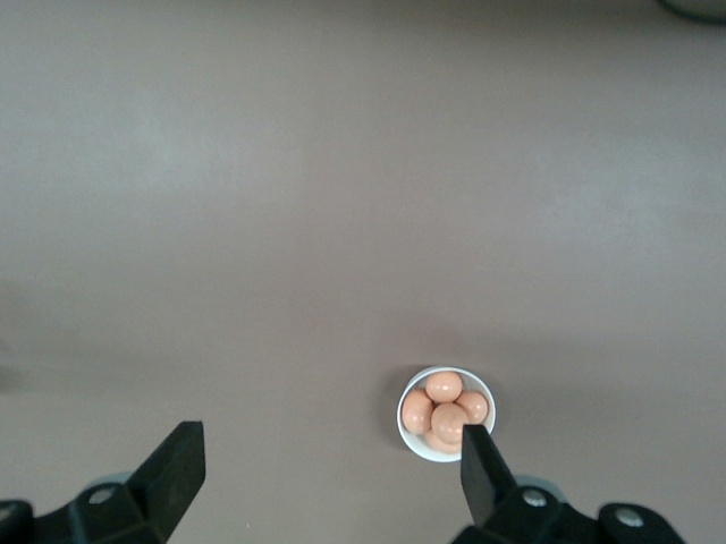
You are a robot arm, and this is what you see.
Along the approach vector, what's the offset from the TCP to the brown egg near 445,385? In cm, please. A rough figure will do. I'd say 34 centimeters.
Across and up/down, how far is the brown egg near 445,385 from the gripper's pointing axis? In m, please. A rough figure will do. The gripper should go 0.11 meters right and 0.11 meters down.
